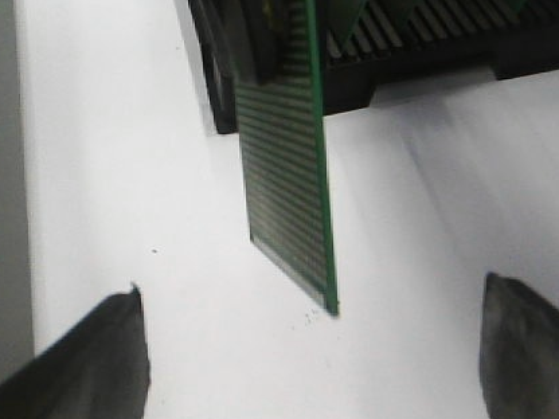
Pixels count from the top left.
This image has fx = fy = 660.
What lateral offset do the fingertips have to make up to be aligned with the green perforated circuit board near (280, 112)? I need it in mm.
8 mm left
What's the range from the camera to the green perforated circuit board near (280, 112)? I need it in mm.
roughly 157 mm
Please tell me how far I should go up or down in the tool frame to center on the green perforated circuit board near (280, 112). I need it in mm.
25 mm up
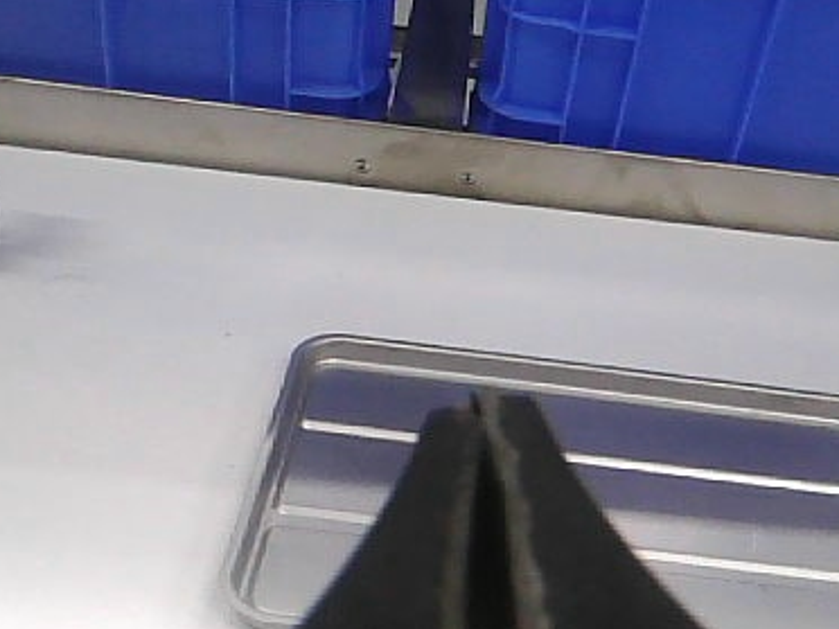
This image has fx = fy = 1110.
What lateral offset do the fingertips have to make up to be aligned with the shallow ridged metal tray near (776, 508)? I need it in mm.
107 mm right
What's the range from the camera to the shallow ridged metal tray? I need it in mm.
roughly 396 mm
Please tell me how far I should go up or down in the tool frame to center on the shallow ridged metal tray. I need it in mm.
176 mm down
